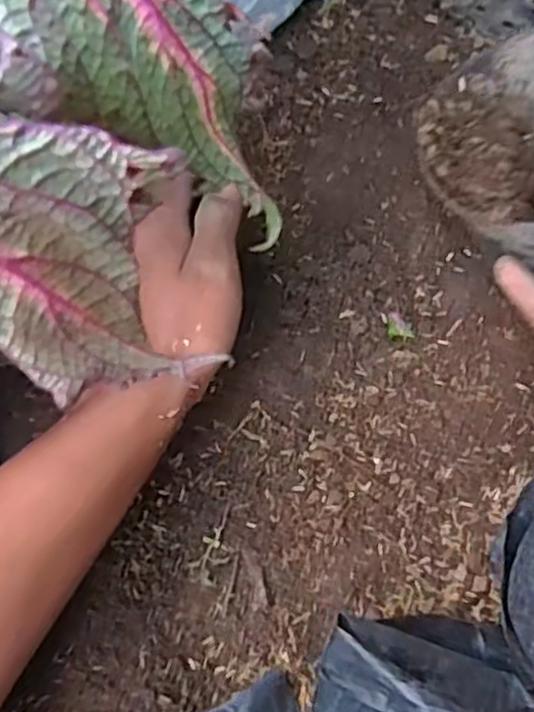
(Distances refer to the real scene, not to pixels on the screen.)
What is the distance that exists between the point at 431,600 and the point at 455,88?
0.296 m

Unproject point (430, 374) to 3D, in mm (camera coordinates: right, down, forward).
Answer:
(103, 12, 434)

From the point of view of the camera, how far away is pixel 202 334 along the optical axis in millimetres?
358

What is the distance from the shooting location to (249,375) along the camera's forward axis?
43.9 cm

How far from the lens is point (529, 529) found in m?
0.359

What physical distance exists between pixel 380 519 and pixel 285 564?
0.202ft

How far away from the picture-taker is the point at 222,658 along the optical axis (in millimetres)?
402

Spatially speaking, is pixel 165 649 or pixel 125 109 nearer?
pixel 125 109

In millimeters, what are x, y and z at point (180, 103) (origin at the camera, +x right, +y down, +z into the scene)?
(-16, -47, 131)

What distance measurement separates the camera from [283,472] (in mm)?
422

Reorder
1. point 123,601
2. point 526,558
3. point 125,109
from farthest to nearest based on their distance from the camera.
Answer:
point 123,601 > point 526,558 > point 125,109

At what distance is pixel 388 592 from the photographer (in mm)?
402

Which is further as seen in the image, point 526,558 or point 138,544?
point 138,544

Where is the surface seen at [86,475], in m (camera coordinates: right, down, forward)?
(-0.081, 0.054, 0.321)

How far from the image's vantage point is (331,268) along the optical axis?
439 mm

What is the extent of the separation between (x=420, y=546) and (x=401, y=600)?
3.3 cm

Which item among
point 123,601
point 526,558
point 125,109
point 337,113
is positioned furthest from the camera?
point 337,113

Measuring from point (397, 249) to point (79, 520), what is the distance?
0.259 meters

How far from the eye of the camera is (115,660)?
39.8cm

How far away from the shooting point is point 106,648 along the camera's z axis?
398mm

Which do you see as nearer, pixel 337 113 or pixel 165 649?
pixel 165 649

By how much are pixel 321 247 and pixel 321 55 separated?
13.8 cm

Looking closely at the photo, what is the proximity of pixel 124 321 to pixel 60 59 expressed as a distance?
39mm
